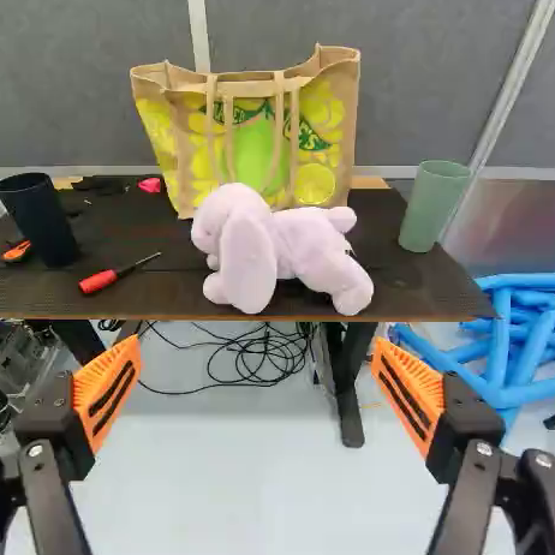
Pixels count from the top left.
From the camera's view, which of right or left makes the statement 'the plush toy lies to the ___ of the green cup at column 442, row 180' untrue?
right
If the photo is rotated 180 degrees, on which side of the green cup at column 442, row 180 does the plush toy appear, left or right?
right
